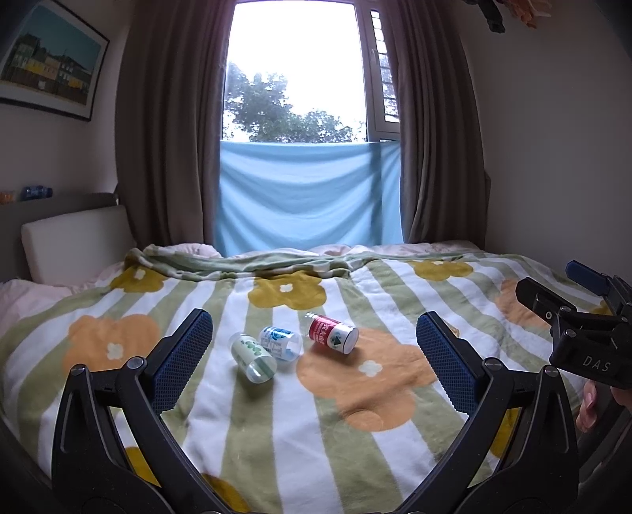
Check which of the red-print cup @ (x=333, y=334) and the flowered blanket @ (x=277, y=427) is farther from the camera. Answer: the red-print cup
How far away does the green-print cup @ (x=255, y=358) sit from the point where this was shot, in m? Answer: ~0.376 m
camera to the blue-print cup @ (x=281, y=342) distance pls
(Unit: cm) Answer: ~44.1 cm
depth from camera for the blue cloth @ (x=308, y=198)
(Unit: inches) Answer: ~51.7 in
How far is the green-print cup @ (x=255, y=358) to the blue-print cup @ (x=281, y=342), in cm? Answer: ~7.5 cm
